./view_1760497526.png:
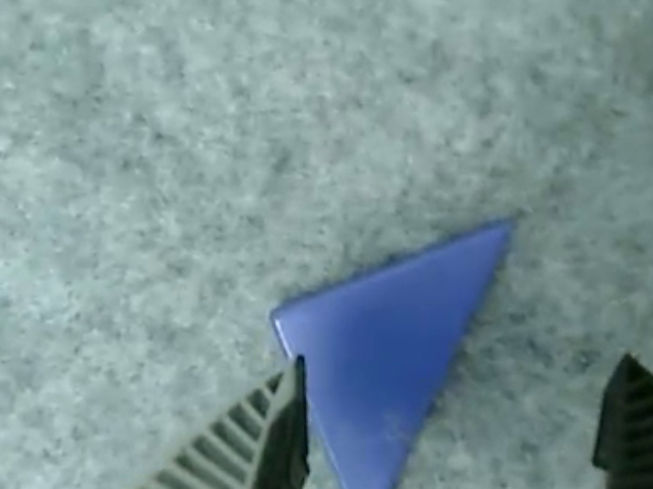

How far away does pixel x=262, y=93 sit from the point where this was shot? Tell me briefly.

Close to 14.8 cm.

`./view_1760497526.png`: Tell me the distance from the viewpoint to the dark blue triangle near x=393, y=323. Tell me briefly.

Around 14.3 cm.

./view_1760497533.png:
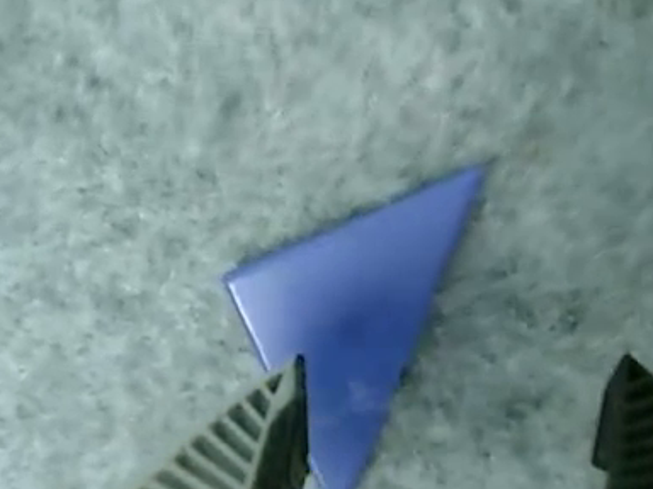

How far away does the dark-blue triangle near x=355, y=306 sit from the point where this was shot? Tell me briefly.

It's roughly 13.2 cm from the lens.

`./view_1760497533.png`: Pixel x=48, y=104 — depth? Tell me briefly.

It's about 13.8 cm away.

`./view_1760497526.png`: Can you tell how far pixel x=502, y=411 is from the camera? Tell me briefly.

Somewhere near 15.1 cm.

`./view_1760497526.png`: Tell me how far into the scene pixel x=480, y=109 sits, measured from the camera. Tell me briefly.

Roughly 14.7 cm.

